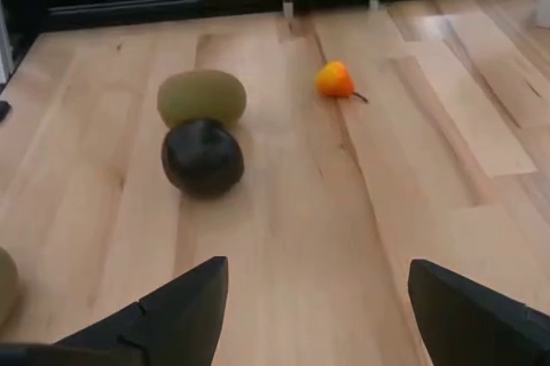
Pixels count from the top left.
1. Work out how far left or right the tiny orange fruit at (335, 79) is from the claw.
a: 2.8 centimetres right
b: 2.8 centimetres left
a: 2.8 centimetres right
2. How far is it, along the gripper's heading, from the fingertips to the tiny orange fruit at (335, 79)?
a: 25.6 centimetres
b: 41.2 centimetres
a: 25.6 centimetres
3. Tell me whether the hand should shift up or down, as the wrist camera sees it, to point at the tiny orange fruit at (335, 79).
a: down
b: up
b: up
